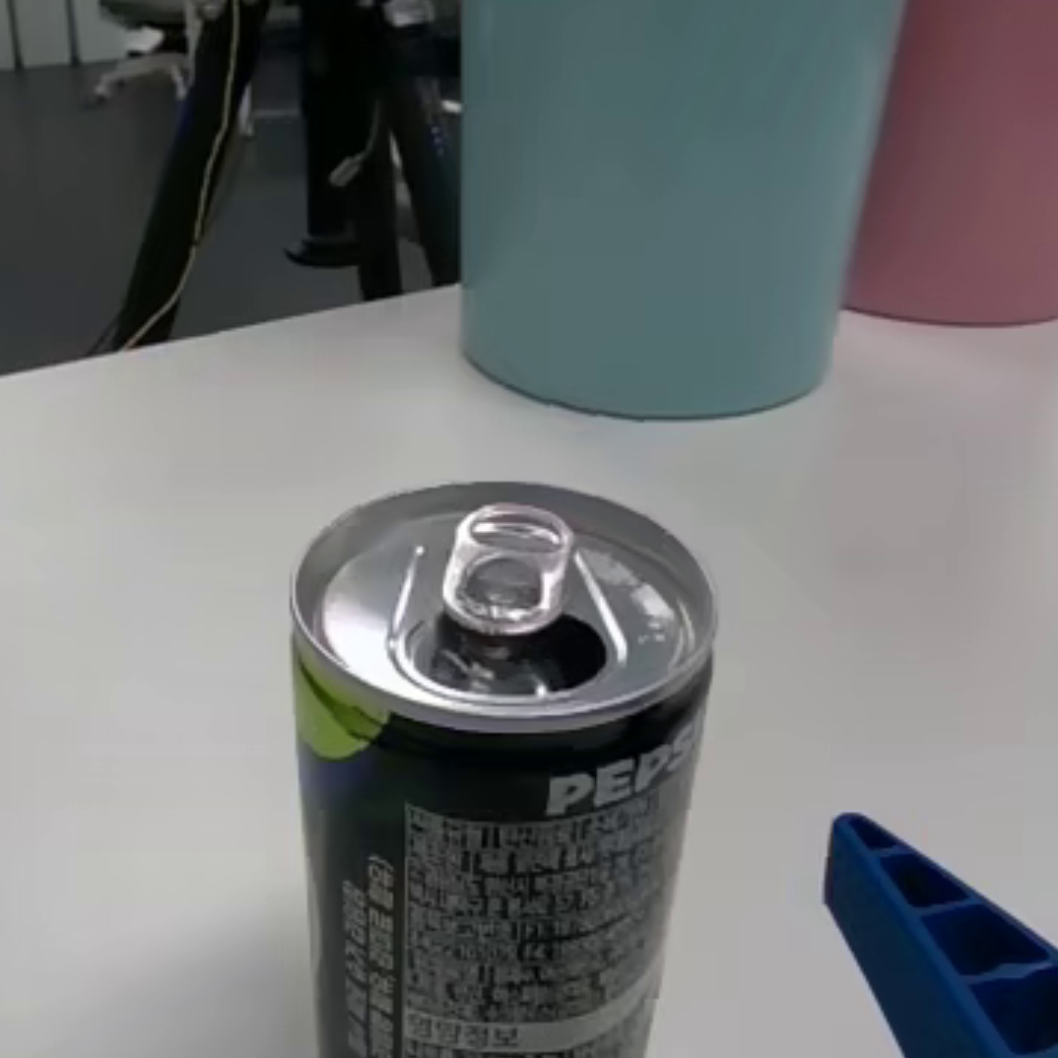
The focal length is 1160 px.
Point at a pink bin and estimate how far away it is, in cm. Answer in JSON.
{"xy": [997, 161], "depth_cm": 46.8}
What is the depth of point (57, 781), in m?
0.259
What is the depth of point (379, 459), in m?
0.396
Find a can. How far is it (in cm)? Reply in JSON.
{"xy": [497, 752], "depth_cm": 12.6}
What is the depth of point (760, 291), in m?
0.401
